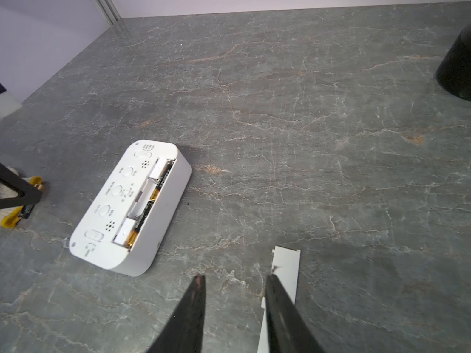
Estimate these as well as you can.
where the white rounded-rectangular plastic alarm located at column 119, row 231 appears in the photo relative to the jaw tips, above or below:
above
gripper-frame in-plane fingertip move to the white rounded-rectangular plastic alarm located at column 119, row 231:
11cm left / 5cm down
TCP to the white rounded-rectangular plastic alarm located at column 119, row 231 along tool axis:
9cm
